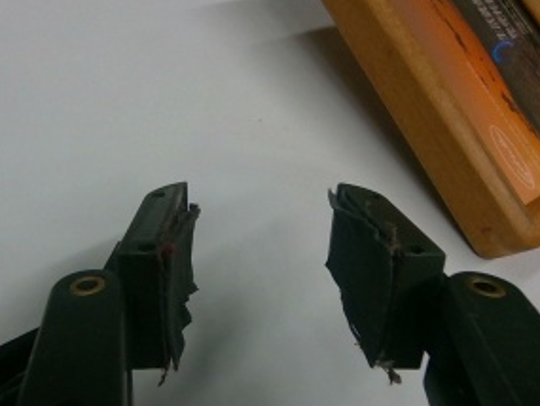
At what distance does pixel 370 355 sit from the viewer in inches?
3.32

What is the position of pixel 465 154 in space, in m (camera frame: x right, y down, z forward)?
(0.072, -0.018, 0.163)

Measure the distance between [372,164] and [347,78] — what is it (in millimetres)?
59

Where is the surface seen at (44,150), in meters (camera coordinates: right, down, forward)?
(-0.085, -0.020, 0.146)

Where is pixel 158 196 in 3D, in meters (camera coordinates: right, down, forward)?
(-0.027, -0.002, 0.096)

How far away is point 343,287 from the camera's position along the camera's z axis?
9.7 cm

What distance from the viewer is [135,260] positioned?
2.80 inches

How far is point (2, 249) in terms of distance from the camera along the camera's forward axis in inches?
4.79

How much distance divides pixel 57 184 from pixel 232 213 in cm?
6.4

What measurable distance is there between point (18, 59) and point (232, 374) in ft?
0.520

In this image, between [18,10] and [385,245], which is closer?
[385,245]

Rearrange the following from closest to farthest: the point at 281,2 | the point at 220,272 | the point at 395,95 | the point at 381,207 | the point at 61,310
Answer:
1. the point at 61,310
2. the point at 381,207
3. the point at 220,272
4. the point at 395,95
5. the point at 281,2

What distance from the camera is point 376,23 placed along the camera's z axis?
0.172m

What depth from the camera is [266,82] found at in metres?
0.203

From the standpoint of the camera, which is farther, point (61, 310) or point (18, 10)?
point (18, 10)

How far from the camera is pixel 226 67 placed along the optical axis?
0.202m

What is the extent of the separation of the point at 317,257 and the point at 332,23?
161 millimetres

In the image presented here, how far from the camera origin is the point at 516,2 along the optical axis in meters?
0.225

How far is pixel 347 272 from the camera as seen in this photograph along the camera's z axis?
0.096 meters

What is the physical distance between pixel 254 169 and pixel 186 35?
0.299 ft

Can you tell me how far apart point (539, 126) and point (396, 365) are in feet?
0.523

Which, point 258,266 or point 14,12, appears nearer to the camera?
point 258,266

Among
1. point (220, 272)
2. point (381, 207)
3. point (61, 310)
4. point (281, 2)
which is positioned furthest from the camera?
point (281, 2)
